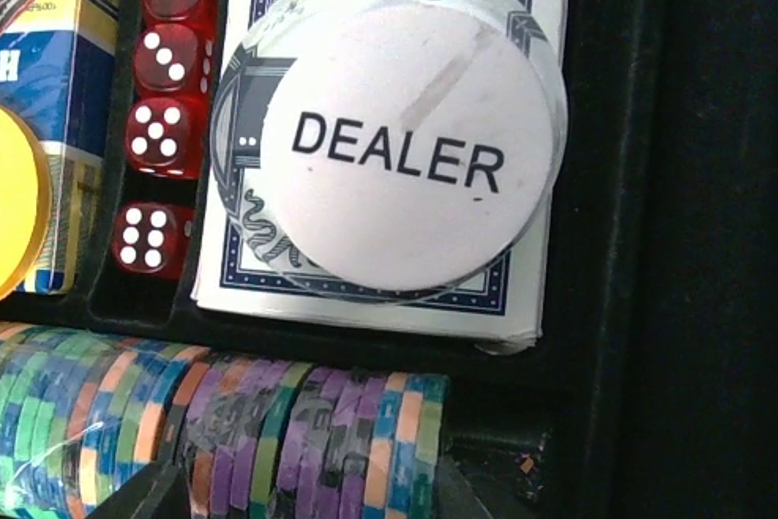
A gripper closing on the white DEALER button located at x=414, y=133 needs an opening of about 47 millimeters.
